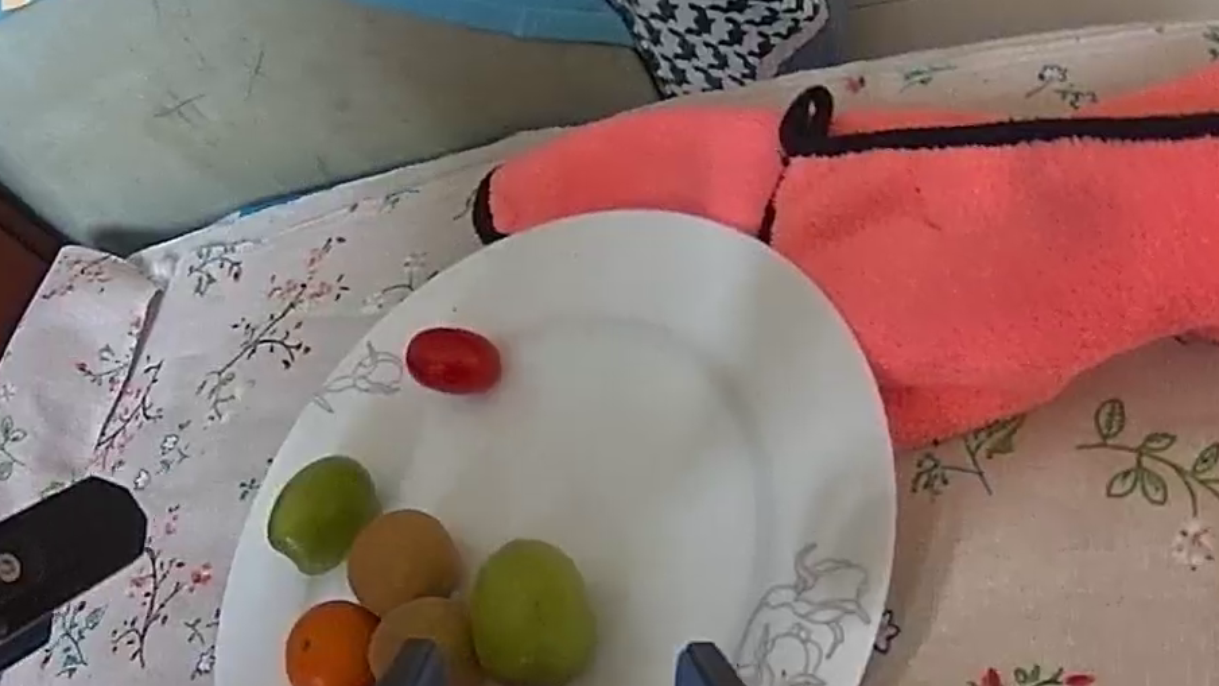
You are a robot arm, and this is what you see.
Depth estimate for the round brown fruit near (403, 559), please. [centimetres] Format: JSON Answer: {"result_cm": 25.3}
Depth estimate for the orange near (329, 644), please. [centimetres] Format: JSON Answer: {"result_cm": 25.1}
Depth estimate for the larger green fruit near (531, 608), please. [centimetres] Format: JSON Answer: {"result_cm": 22.4}
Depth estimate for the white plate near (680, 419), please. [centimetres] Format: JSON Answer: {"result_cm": 25.2}
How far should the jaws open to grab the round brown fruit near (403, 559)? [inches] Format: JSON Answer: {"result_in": 1.2}
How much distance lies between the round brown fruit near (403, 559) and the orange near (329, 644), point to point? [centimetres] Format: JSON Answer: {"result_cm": 3.0}
